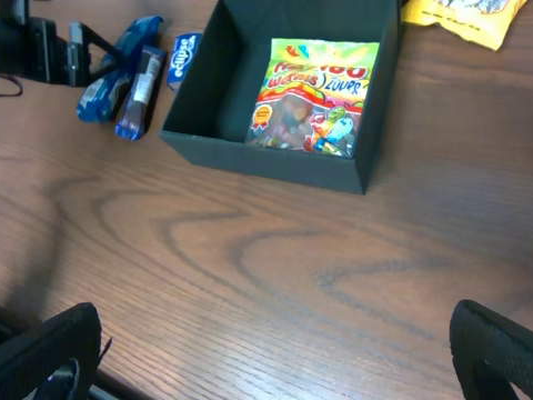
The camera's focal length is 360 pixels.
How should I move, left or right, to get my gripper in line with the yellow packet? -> Right
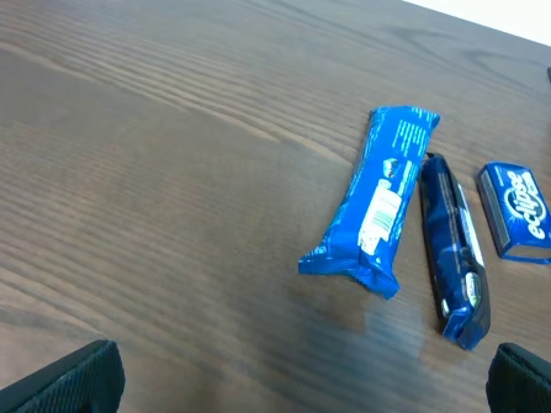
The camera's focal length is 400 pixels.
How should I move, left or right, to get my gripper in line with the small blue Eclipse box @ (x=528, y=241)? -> Right
